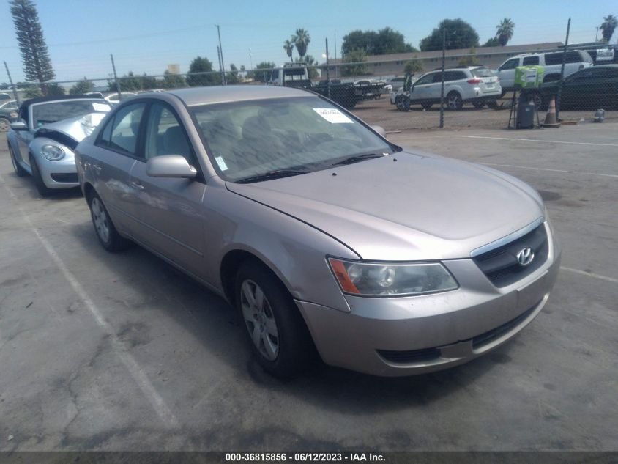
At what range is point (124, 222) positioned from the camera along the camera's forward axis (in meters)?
4.53

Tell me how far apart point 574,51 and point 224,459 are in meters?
22.2

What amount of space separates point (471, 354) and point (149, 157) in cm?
289

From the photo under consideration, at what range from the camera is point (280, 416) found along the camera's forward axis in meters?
2.58

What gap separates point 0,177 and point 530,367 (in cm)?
1134

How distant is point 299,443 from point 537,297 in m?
1.50

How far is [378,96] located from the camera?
23.7 m

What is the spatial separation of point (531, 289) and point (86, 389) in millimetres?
2650

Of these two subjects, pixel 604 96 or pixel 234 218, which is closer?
pixel 234 218

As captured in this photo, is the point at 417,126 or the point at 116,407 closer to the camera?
the point at 116,407

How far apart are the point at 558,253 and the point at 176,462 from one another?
7.90ft

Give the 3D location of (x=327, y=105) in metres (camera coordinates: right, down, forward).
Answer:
(0.16, -1.11, 4.28)

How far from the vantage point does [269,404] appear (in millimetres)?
2680

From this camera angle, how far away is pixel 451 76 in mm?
19364

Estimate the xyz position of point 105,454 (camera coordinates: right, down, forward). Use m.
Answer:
(-1.02, 1.11, 2.42)

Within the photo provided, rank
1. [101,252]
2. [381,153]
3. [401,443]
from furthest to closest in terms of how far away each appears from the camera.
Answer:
[101,252] → [381,153] → [401,443]

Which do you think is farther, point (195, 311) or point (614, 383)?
point (195, 311)

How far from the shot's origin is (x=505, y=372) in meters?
2.82

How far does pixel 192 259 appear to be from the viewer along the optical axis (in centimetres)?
346

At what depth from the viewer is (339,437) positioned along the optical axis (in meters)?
2.40

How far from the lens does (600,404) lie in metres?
2.51

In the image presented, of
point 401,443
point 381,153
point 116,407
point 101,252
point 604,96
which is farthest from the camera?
point 604,96

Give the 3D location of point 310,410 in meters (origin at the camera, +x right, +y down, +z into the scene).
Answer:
(0.01, 0.96, 2.61)
